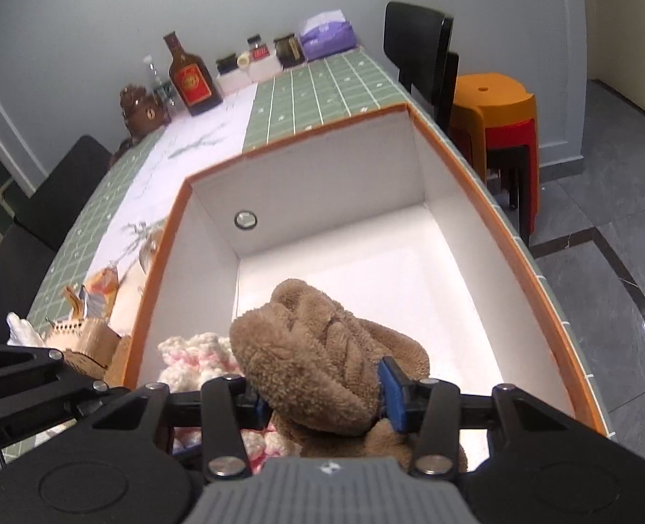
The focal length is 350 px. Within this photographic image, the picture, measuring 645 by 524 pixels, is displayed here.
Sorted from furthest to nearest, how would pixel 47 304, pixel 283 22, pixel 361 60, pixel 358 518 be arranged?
pixel 283 22, pixel 361 60, pixel 47 304, pixel 358 518

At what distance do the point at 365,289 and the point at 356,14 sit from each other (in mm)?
893

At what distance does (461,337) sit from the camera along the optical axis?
0.236m

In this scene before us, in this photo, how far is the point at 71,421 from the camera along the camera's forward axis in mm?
112

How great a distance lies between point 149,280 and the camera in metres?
0.210

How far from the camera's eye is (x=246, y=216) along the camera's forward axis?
1.092ft

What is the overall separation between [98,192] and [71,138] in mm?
459

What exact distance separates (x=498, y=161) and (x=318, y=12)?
64.7 cm

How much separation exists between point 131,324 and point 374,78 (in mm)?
588

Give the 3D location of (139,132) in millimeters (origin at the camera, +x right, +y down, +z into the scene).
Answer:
(-541, -390, 894)

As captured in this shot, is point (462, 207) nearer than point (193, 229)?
Yes

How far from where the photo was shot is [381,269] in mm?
304

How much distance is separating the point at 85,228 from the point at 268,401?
28.70 inches

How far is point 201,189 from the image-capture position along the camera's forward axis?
304 millimetres

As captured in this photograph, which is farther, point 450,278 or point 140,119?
point 140,119

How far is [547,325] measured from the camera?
11.7cm

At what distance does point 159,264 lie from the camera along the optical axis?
0.744ft

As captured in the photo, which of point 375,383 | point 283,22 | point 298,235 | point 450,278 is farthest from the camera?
point 283,22

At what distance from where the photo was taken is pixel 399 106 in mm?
266

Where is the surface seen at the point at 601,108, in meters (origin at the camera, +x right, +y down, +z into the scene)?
(1.678, -0.968, 1.479)

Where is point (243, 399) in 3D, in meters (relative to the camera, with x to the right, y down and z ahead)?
(-0.023, 0.039, 0.094)

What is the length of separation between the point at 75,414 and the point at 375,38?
1073 millimetres

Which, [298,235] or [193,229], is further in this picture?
[298,235]
